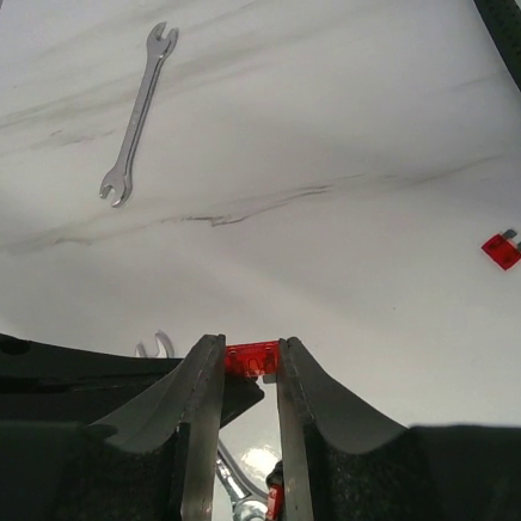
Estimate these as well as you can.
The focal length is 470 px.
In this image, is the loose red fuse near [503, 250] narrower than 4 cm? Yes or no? Yes.
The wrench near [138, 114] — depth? Estimated at 15.9 in.
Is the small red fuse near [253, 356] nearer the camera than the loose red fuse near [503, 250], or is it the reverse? The small red fuse is in front.
